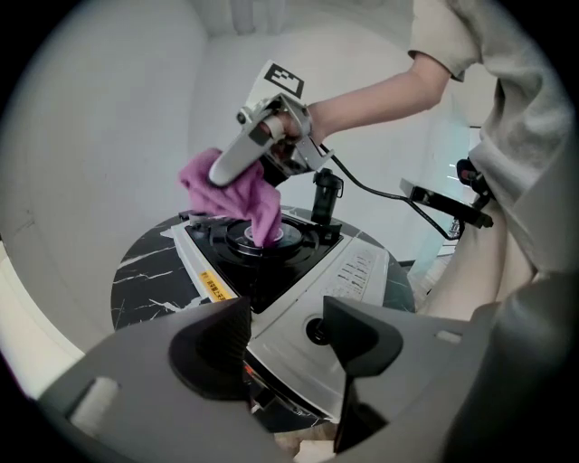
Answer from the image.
How long would a straight line from the portable stove at <271, 276> to the point at <265, 155> be? Tell me briefly.
That's roughly 0.164 m.
Compare the point at <303, 313> with the point at <213, 193>: which one is closer to the camera? Tell me briefly.
It looks like the point at <303, 313> is nearer.
So how far is the point at <213, 193> from the point at <303, 313>? Tell me briefly.
Around 0.139 m.
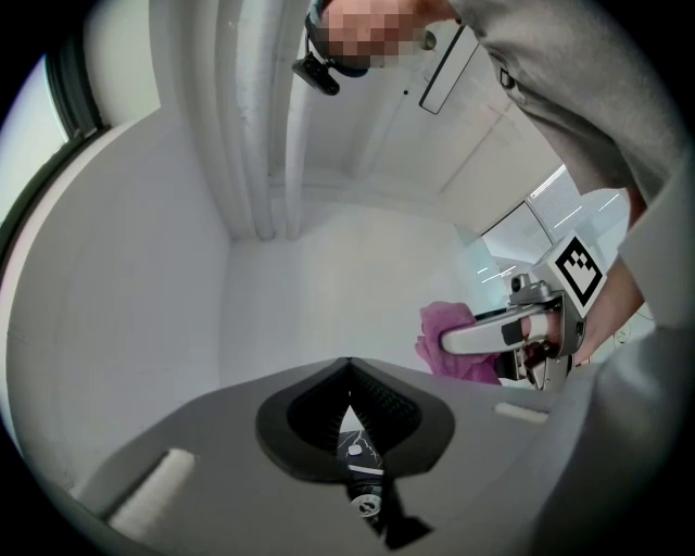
How long would a straight line from the point at <287, 318> to the cloth at <441, 327> be? Tell me briefly.
That's roughly 1.011 m.
Compare the cloth at <441, 327> with the point at <345, 191>: which one is closer to the camera? Tell me briefly.
It looks like the cloth at <441, 327> is nearer.
So how far is the point at <345, 191> from the point at <248, 323>? Tell me briefly.
Around 1.806 m.
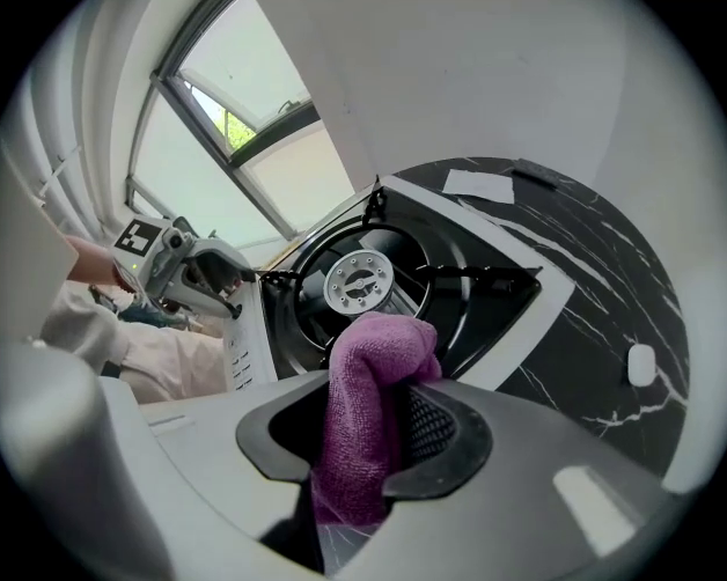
How long would a straight line from the folded purple cloth at <381, 352> to the point at <404, 360> be? Tell me briefly.
That's roughly 0.014 m.
So how far is the point at <468, 390> from the point at <365, 352>? Tell me briefly.
Around 0.054 m.
